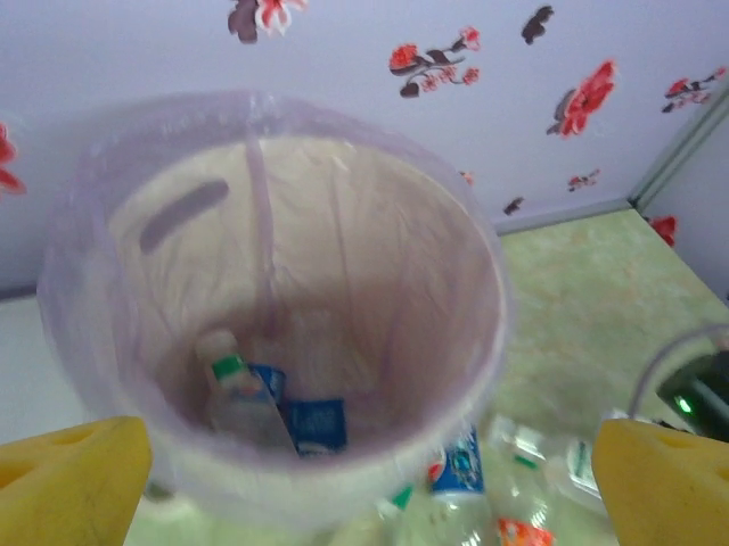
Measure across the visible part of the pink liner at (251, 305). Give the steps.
Actual size: about 25.5 cm
Endpoints: (45, 259), (502, 361)
Size in pixels = sqrt((502 - 45)^2 + (361 - 259)^2) = 468 px
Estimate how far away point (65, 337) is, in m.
0.21
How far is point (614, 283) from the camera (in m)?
0.72
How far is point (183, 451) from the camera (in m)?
0.20
